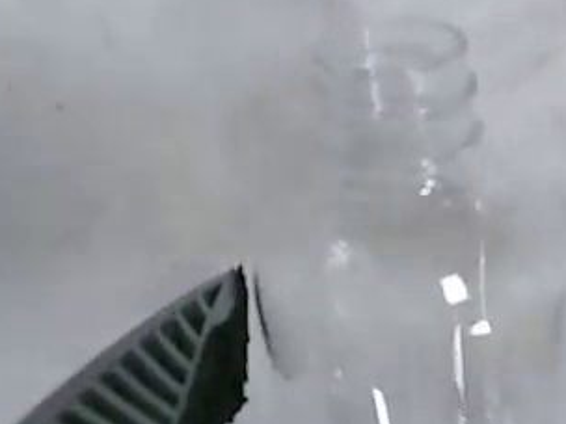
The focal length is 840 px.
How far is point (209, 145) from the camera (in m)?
0.13
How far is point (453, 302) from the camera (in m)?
0.14
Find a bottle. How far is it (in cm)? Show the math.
Position in the image: (417, 387)
Endpoints: (268, 351), (512, 308)
Size in the image = sqrt((512 - 268)^2 + (351 - 308)^2) = 248 px
Physical size ≈ 4.3 cm
Depth = focal length * physical size / size in the image = 840 * 4.3 / 248 = 14.6 cm
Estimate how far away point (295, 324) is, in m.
0.14
